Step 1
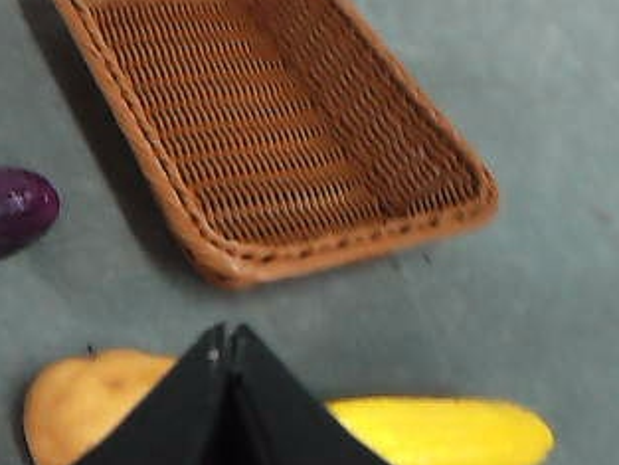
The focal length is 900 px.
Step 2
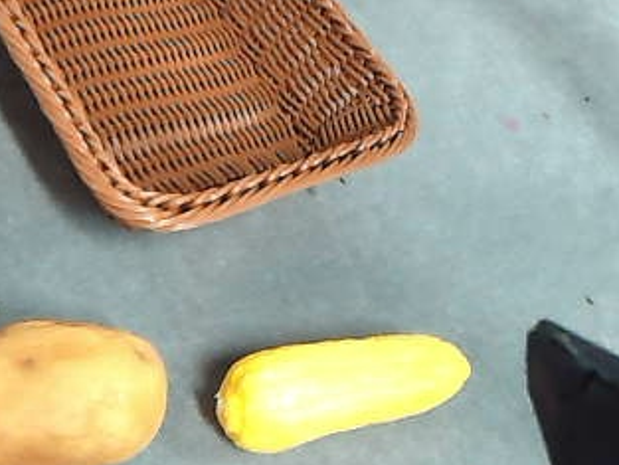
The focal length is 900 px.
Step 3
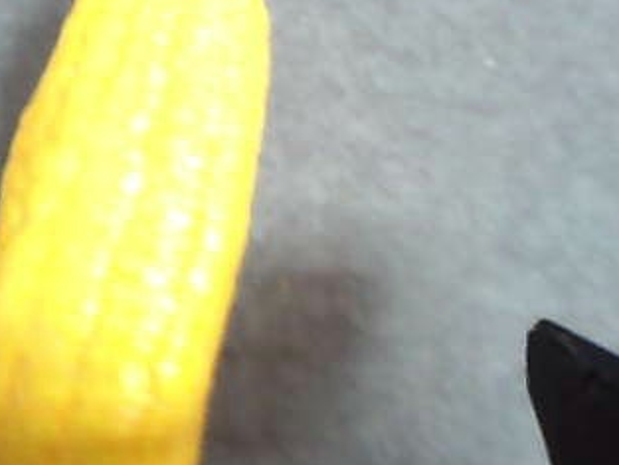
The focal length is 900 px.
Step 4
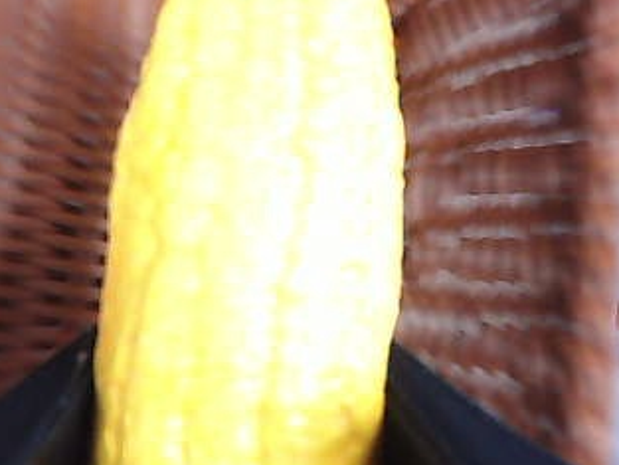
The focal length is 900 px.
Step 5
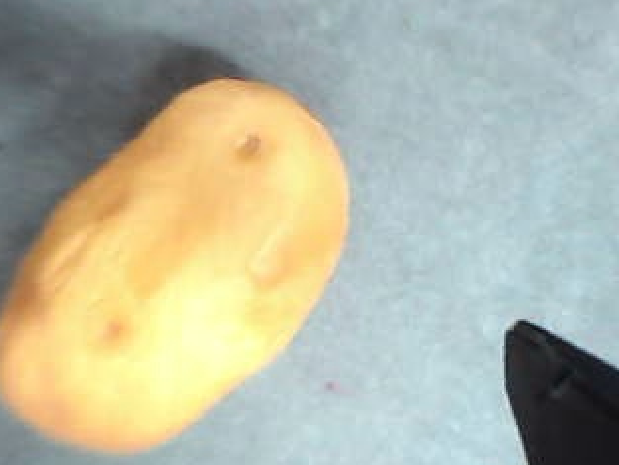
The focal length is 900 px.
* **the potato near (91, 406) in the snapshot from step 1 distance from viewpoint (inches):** 13.7
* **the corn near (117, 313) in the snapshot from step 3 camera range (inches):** 5.0
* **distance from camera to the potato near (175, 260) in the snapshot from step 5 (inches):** 7.4
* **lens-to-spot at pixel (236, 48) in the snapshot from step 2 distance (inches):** 21.3
